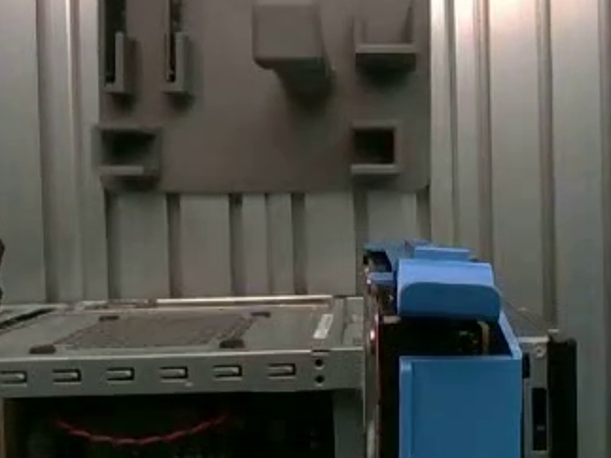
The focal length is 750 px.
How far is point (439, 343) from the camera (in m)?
0.125
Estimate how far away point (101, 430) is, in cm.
45.8
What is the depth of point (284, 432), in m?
0.455
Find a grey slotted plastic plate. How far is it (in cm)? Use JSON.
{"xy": [261, 21], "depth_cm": 32.9}
